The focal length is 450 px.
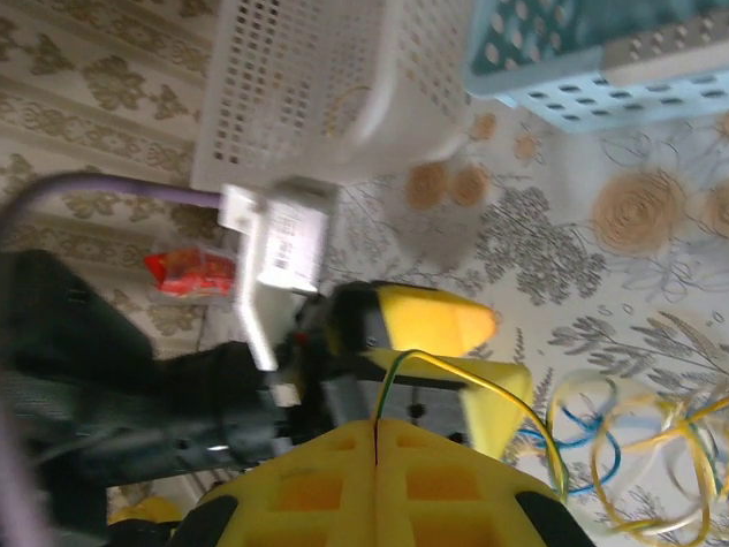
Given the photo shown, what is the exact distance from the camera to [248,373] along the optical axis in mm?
192

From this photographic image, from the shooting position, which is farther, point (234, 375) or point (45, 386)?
point (234, 375)

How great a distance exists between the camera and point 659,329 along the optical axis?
0.198 metres

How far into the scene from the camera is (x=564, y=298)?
234 mm

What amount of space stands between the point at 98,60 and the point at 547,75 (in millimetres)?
584

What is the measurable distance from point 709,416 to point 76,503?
264 millimetres

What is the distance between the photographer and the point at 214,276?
51.4 centimetres

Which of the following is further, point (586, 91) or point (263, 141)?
point (263, 141)

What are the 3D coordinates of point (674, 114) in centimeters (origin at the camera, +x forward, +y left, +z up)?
(19.9, -14.0, 7.2)

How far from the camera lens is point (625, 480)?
0.197 metres

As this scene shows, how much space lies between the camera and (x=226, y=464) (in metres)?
0.197

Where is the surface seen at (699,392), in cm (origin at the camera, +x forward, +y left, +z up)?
(18.3, -13.9, -4.9)

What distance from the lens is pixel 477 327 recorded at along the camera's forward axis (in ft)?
0.771

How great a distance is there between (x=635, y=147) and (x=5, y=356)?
271 millimetres

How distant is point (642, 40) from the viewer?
0.142 m

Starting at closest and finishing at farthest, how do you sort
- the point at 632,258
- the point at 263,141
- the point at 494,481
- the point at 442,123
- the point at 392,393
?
the point at 494,481 < the point at 392,393 < the point at 632,258 < the point at 442,123 < the point at 263,141

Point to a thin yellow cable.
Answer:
(388,382)

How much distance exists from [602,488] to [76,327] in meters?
0.229
